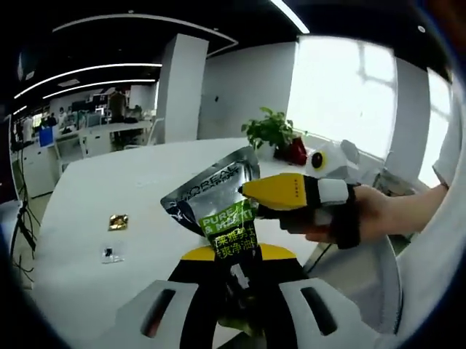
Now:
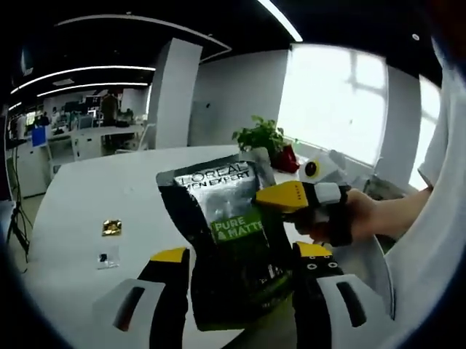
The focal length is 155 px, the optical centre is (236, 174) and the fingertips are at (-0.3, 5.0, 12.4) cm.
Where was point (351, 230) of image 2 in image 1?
[359, 231]
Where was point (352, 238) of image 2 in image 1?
[359, 239]
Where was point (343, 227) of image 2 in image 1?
[351, 228]
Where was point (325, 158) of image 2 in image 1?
[332, 149]
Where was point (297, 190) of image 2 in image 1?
[296, 185]
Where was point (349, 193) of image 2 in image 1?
[358, 191]
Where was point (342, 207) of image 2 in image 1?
[350, 206]
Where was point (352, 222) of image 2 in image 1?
[360, 221]
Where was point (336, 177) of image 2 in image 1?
[344, 173]
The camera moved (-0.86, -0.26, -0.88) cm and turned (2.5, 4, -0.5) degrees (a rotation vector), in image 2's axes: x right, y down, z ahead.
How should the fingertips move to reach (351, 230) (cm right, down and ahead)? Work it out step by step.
Match in image 1: (359, 231)
Lens distortion: too large to triangulate
Estimated depth ≈ 15.9 cm
Right of the camera ≈ 15.9 cm
Down from the camera ≈ 7.8 cm
From the fingertips = (right, down, depth) - fingertips = (15.9, 7.8, 15.9) - (-0.3, 5.0, 12.4) = (16.2, 2.8, 3.5) cm
Between the fingers? no
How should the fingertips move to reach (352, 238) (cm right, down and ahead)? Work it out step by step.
Match in image 1: (359, 239)
Lens distortion: too large to triangulate
Estimated depth ≈ 15.8 cm
Right of the camera ≈ 16.4 cm
Down from the camera ≈ 9.1 cm
From the fingertips = (right, down, depth) - fingertips = (16.4, 9.1, 15.8) - (-0.3, 5.0, 12.4) = (16.7, 4.1, 3.4) cm
Between the fingers? no
